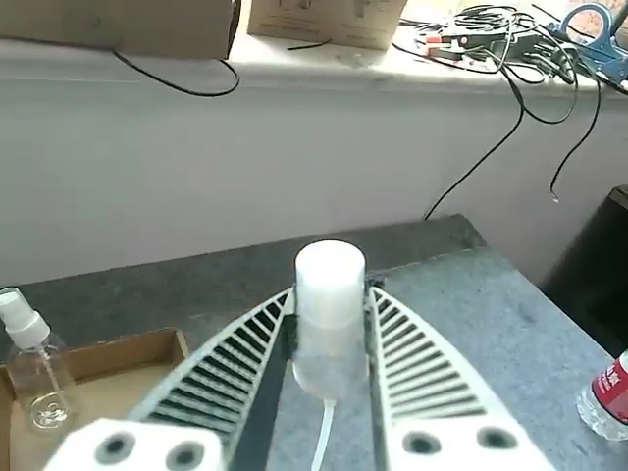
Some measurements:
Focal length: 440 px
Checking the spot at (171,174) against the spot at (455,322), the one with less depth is the spot at (171,174).
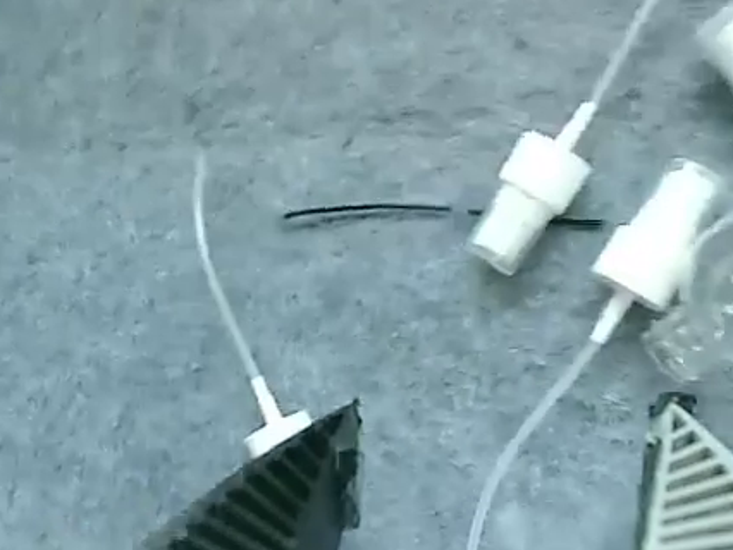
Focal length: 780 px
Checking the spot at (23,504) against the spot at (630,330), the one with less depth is the spot at (630,330).
